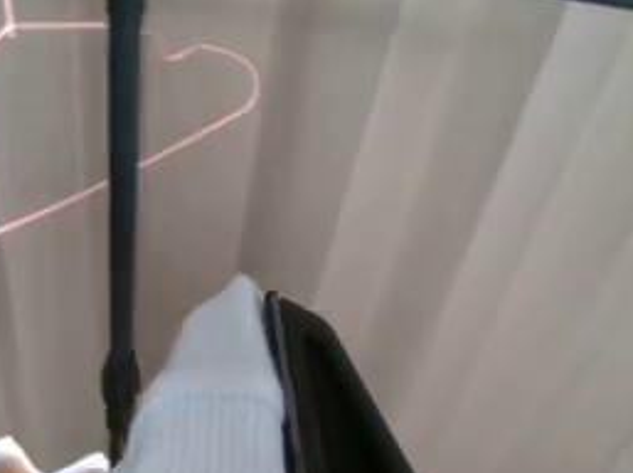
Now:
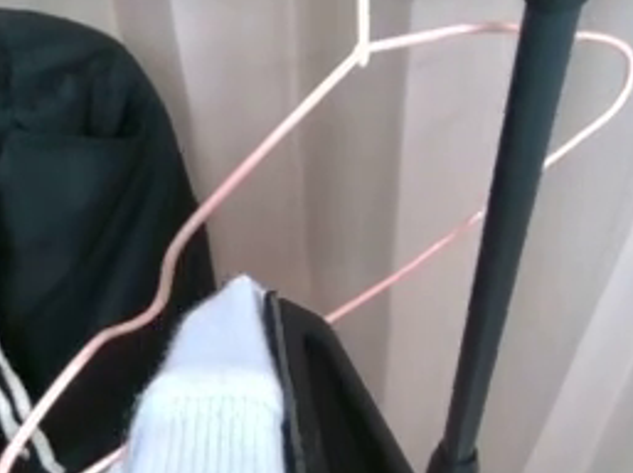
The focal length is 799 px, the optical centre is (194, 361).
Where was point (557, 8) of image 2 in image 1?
[124, 16]
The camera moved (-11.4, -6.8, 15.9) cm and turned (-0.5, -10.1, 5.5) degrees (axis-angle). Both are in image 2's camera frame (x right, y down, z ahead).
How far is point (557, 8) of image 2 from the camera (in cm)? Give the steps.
Same point in image 1: (124, 16)
Lens distortion: small
Without the rotation = (124, 16) rotated by (0.5, 10.1, -5.5) degrees = (232, 10)
Parallax in x = 232 - 557 = -325 px
Pixels from centre = 232 - 194 = 38 px
Depth = (focal length * move right - pixels from centre * move ahead) / parallax = (799 * (-11.4) - 38 * 15.9) / (-325) = (-9108.6 - 604.2) / (-325) = -9712.8 / (-325) = 29.9 cm
